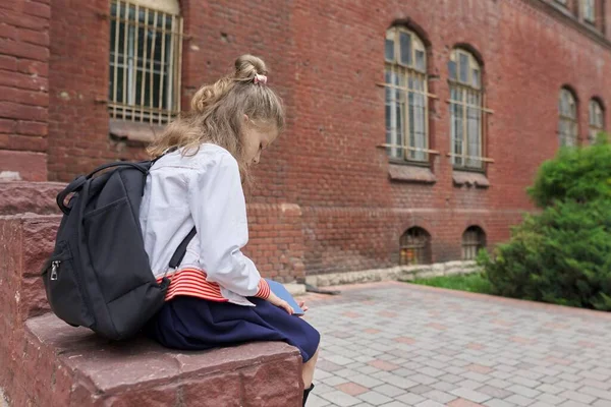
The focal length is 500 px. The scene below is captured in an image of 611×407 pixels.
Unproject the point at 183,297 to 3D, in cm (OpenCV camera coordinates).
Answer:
(-39, 30, 161)

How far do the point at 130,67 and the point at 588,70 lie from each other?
13199 mm

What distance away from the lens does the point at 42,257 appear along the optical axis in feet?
7.88

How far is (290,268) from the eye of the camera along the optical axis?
21.9 feet

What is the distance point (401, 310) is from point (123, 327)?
15.8 feet

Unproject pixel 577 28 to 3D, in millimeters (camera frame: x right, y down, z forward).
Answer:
(7450, -4776, 13789)

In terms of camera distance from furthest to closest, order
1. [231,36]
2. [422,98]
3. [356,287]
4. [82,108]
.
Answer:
1. [422,98]
2. [356,287]
3. [231,36]
4. [82,108]

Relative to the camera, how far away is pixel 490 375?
3.63m

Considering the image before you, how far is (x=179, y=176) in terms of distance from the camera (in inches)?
65.1

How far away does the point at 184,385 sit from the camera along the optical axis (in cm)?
149

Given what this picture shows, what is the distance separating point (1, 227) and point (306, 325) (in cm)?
190

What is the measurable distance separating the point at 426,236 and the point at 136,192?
8.26 metres

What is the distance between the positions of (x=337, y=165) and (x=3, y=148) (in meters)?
4.75

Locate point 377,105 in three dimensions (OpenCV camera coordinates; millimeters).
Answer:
(1203, -1646, 8445)

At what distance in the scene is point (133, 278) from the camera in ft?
4.88

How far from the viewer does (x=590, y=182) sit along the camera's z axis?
305 inches

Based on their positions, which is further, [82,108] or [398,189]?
[398,189]

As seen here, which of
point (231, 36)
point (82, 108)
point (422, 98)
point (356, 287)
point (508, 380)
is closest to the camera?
point (508, 380)

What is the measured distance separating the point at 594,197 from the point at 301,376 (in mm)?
7440

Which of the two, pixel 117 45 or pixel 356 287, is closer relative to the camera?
pixel 117 45

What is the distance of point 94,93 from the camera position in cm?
539

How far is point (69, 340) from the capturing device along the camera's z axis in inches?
73.2

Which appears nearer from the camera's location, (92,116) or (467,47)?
(92,116)
